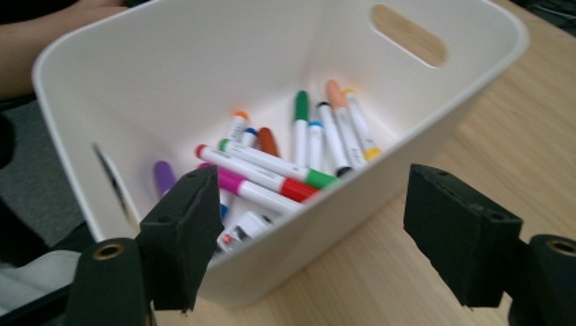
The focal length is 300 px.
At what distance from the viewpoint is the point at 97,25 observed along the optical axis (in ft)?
0.617

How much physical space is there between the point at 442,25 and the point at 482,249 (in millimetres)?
211

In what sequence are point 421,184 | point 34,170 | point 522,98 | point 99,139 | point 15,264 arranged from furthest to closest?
point 34,170 > point 15,264 > point 522,98 > point 99,139 > point 421,184

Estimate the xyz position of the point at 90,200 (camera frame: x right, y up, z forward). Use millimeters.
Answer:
(-82, -16, 122)

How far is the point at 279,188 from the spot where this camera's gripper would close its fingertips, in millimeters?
154

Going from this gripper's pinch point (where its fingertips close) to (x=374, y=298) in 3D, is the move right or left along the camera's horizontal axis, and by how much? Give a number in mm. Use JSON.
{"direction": "right", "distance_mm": 60}

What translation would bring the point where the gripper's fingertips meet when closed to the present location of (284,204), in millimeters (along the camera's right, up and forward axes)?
(-11, -30, 146)

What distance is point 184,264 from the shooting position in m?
0.069

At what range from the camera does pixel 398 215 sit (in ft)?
0.880

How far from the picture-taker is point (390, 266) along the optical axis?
0.245 metres

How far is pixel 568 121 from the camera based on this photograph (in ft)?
1.054

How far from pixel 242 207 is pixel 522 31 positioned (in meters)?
0.237

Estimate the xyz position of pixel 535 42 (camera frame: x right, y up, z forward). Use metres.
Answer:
(0.334, 0.162, 0.394)

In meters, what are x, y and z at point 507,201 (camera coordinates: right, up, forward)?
(0.204, -0.036, 0.272)

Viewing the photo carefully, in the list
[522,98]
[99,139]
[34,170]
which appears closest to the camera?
[99,139]

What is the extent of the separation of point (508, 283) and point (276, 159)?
0.719 ft

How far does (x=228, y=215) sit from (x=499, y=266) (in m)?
0.224

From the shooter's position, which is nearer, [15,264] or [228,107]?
[228,107]

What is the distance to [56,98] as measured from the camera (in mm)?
165

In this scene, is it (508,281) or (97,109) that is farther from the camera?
(97,109)

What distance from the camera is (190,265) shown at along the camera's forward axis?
0.073 metres

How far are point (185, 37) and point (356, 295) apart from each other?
0.245 m

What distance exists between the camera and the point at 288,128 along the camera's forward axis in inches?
12.56

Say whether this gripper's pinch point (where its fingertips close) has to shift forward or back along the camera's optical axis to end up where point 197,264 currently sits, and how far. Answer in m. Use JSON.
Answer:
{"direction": "back", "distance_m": 0.035}

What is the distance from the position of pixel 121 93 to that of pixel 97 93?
0.019 metres

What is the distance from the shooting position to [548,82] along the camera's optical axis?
354 mm

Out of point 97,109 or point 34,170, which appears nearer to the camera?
point 97,109
